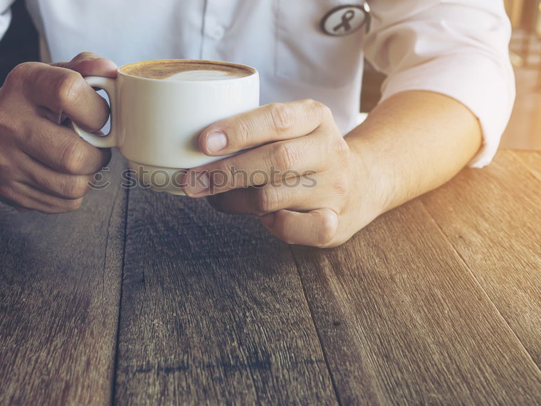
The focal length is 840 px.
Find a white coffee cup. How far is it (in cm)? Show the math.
Location: (170, 114)
Edges: (97, 146), (255, 70)
Apparent size = √((255 - 97)² + (146 - 70)²) = 175 px
Actual size ≈ 10.8 cm
Distance = focal length × actual size / apparent size = 840 × 10.8 / 175 = 51.8 cm
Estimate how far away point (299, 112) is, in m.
0.53
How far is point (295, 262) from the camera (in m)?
0.58
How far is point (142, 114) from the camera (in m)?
0.51
